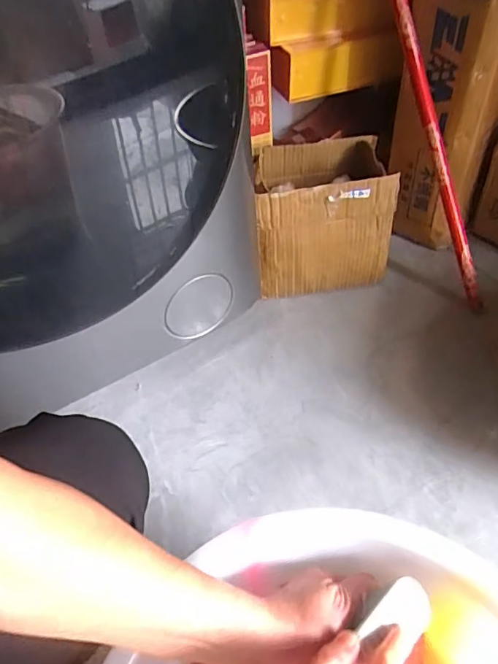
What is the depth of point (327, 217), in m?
0.781
